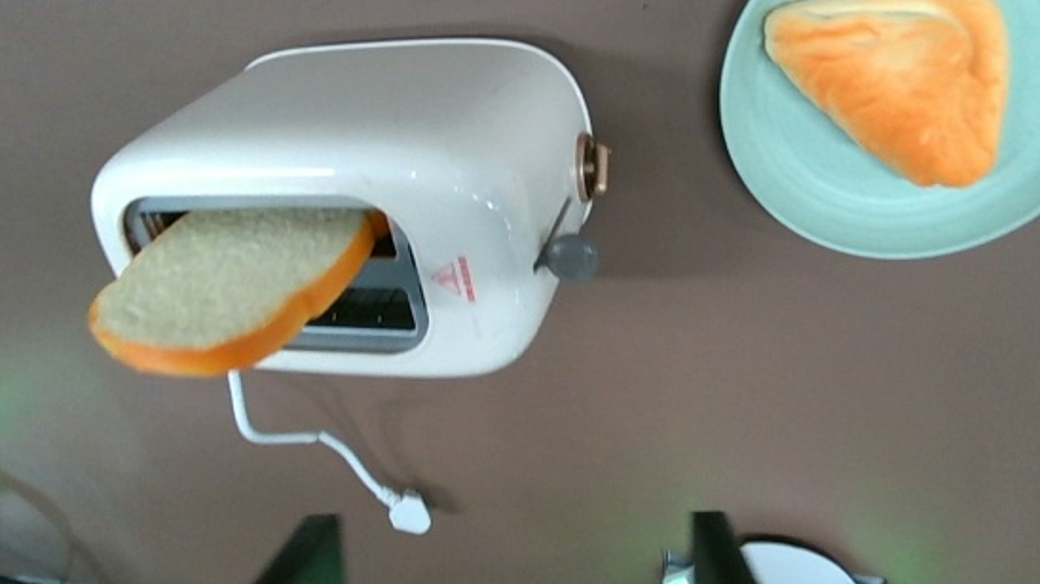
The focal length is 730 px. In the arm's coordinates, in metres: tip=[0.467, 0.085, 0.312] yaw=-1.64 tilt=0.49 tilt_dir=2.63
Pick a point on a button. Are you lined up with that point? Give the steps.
Button: at (568, 256)
Spot straight below the gripper: (675, 64)
Error right in the image ~ -0.031 m
Error up in the image ~ -0.043 m
Image right, in the arm's axes = (cos(yaw), sin(yaw)) = (cos(-1.64), sin(-1.64)) = (-0.069, -0.998)
Image up, in the arm's axes = (-sin(yaw), cos(yaw)) = (0.998, -0.069)
Move = error right * image right + error up * image up = -0.031 * (-0.069, -0.998) + (-0.043) * (0.998, -0.069) = (-0.041, 0.034) m
Goal = tip + move = (0.467, 0.085) + (-0.041, 0.034) = (0.426, 0.119) m
Length of the move = sqrt((-0.041)**2 + 0.034**2) = 0.053 m
Lined up (within 0.02 m)? 0.053 >= 0.02, so no
